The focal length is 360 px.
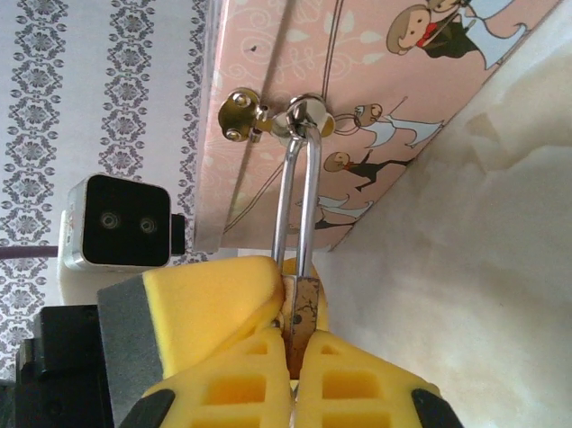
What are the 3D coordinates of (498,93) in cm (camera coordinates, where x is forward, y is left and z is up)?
(10.9, -6.6, 3.8)

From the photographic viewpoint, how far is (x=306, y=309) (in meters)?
0.091

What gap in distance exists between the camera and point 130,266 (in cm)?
16.2

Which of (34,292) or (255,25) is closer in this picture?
(255,25)

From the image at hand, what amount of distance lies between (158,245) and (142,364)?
0.088 m

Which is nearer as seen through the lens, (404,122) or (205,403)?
(205,403)

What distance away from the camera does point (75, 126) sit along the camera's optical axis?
23.15 inches

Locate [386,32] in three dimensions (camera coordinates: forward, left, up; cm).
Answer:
(9.5, -2.7, 4.9)

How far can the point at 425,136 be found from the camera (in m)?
0.135

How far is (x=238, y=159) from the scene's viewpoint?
131 millimetres

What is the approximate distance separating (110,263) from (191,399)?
112 mm

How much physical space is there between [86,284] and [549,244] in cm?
17.5

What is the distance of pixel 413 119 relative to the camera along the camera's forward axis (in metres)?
0.125

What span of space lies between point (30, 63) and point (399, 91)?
67.5 cm

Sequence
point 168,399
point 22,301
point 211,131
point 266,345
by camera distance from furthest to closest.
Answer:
point 22,301
point 211,131
point 266,345
point 168,399

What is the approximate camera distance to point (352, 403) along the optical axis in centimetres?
6.0

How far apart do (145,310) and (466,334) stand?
10.0 cm

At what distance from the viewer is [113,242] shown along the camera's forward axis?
15.8cm

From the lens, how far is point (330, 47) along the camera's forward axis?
9.7 cm

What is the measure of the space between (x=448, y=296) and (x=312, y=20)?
0.099m

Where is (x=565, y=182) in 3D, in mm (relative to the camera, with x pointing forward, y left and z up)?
(88, -70, 8)

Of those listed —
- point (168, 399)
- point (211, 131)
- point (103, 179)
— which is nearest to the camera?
point (168, 399)

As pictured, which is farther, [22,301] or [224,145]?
[22,301]
